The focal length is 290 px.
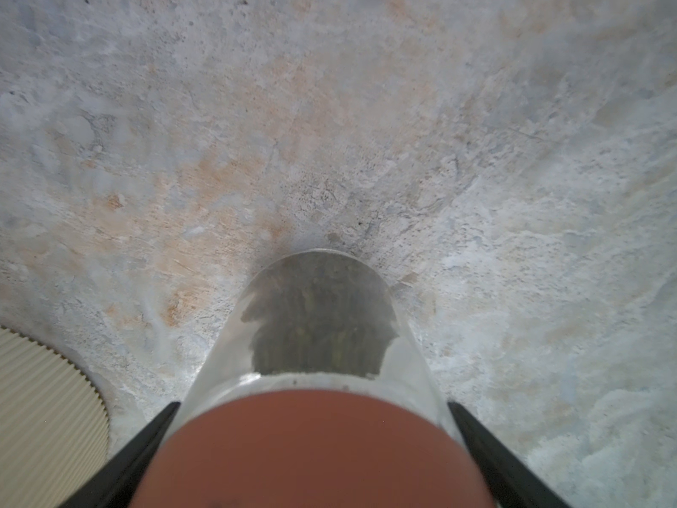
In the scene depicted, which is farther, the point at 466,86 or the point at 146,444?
the point at 466,86

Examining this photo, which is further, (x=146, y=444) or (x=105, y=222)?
(x=105, y=222)

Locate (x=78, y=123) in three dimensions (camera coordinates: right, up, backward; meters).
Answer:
(-0.119, 0.056, -0.123)

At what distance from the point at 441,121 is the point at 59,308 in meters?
0.221

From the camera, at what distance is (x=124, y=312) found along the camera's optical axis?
0.502ft

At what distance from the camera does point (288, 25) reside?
118 mm

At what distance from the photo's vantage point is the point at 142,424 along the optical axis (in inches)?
7.04

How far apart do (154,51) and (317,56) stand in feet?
0.228

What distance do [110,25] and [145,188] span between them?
0.063 meters

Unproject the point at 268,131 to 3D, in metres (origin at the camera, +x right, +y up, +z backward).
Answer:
(-0.033, 0.052, -0.130)

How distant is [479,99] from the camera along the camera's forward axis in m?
0.132

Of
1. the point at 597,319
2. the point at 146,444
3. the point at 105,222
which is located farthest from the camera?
the point at 597,319

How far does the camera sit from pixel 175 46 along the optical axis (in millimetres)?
117

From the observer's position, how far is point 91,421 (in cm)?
16.1

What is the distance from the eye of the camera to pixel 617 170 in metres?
0.145

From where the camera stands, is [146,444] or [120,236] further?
[120,236]

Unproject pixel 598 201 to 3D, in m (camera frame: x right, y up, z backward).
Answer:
(0.127, 0.024, -0.149)

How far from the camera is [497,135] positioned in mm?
137

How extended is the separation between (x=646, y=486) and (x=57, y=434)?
37.6 centimetres

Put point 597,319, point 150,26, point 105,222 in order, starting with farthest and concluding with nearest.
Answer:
1. point 597,319
2. point 105,222
3. point 150,26

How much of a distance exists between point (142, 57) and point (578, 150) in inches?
7.86

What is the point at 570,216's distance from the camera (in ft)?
0.495

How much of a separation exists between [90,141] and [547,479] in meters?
0.337
